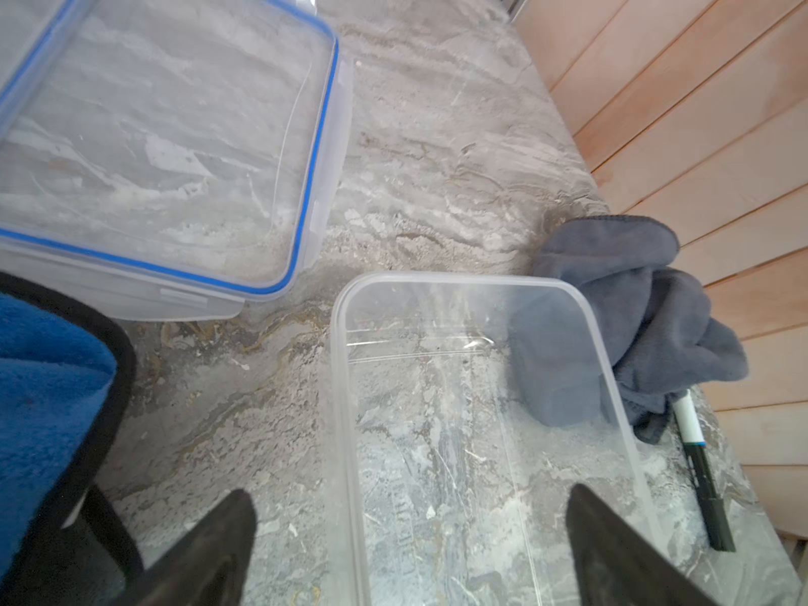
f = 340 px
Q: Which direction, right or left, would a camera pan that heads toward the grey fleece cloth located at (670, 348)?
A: Right
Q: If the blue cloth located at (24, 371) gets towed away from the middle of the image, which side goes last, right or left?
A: Right
